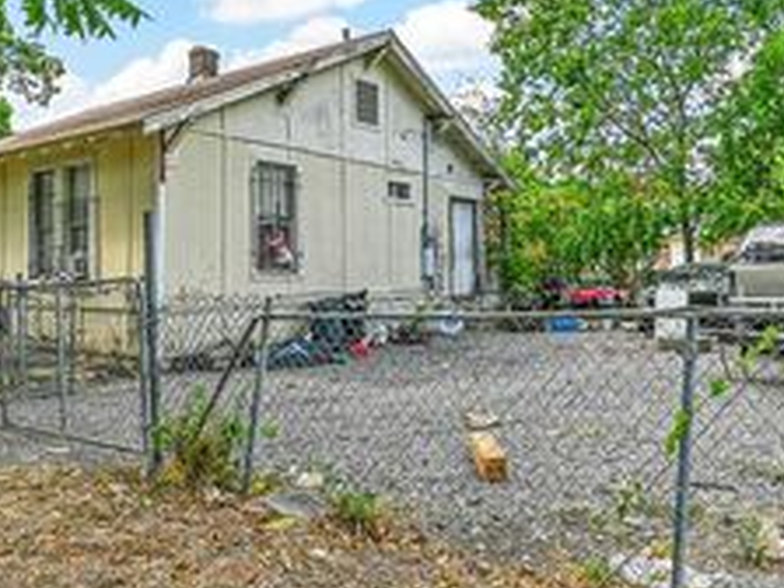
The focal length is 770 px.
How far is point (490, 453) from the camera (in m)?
4.750
